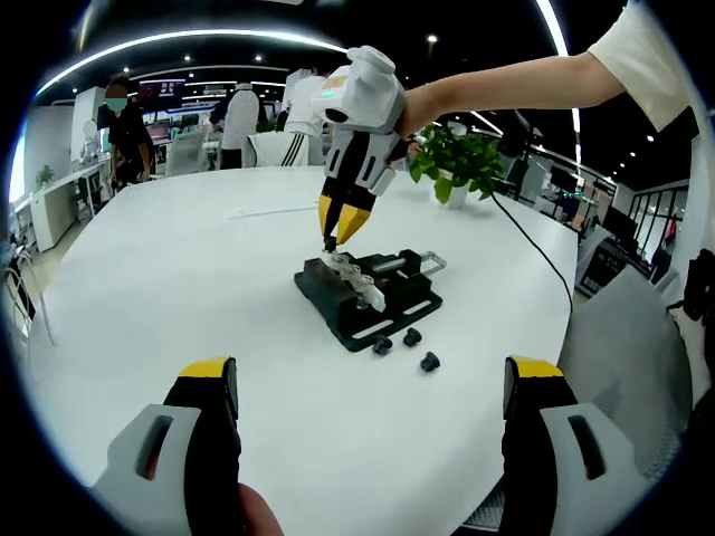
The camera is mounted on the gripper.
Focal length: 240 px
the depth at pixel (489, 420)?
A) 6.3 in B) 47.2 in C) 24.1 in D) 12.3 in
A)
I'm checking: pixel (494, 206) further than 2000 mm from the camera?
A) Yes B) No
B)
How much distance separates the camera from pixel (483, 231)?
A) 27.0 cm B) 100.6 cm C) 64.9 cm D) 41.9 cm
C)
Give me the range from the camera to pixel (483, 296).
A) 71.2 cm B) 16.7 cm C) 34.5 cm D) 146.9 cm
C)
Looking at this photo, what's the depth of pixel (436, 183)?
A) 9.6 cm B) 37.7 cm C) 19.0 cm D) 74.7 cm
D)
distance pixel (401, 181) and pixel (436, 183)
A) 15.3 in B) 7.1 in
A)
